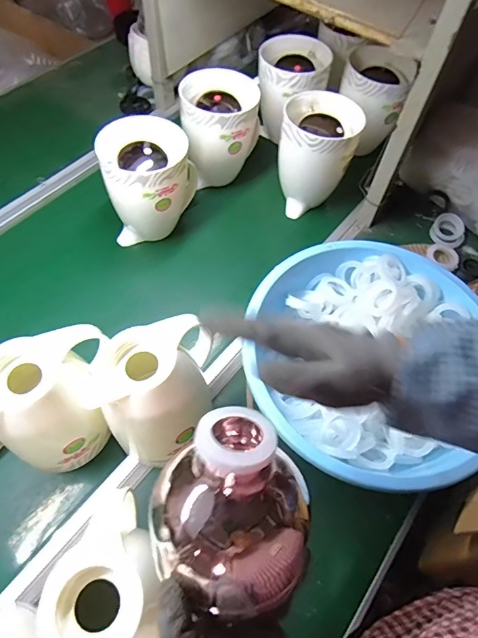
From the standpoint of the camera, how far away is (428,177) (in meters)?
0.88

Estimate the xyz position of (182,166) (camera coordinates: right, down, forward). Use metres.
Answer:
(-0.097, -0.261, 0.723)

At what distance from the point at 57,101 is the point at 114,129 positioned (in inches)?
20.26

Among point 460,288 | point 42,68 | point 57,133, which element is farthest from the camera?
point 42,68

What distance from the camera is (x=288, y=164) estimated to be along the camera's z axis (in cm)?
82.6

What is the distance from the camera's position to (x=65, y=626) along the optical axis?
374mm

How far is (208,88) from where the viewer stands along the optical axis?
82.4cm

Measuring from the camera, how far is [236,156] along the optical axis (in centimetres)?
85.5

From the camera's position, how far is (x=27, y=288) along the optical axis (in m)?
0.79

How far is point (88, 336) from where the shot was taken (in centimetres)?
56.4

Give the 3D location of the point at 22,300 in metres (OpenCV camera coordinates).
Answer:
(-0.398, -0.034, 0.779)

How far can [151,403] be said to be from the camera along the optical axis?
49.8 centimetres

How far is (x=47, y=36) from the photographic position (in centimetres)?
166.7

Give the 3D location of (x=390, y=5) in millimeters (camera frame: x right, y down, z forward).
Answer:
(271, -558, 755)

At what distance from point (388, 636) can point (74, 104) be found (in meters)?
1.21

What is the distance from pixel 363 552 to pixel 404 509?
0.08m

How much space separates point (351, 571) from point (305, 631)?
9.7cm

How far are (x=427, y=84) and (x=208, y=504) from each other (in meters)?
0.66

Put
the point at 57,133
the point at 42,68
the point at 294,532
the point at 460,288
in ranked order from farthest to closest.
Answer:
the point at 42,68 → the point at 57,133 → the point at 460,288 → the point at 294,532

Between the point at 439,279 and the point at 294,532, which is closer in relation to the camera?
the point at 294,532

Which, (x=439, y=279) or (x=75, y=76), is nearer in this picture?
(x=439, y=279)

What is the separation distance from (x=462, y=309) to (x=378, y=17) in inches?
20.66

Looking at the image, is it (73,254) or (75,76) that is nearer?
(73,254)
